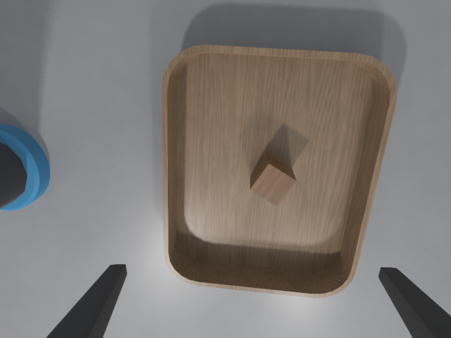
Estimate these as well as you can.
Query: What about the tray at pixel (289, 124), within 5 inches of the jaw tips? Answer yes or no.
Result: No
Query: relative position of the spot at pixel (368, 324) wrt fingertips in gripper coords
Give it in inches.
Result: 6.0 to the right / 8.9 down / 6.7 forward
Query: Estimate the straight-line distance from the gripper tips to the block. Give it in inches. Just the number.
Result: 6.3
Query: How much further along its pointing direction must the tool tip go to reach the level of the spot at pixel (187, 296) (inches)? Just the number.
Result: 7.4
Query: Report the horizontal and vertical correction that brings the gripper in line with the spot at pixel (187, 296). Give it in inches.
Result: 2.2 to the left / 8.0 down
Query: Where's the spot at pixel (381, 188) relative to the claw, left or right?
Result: right
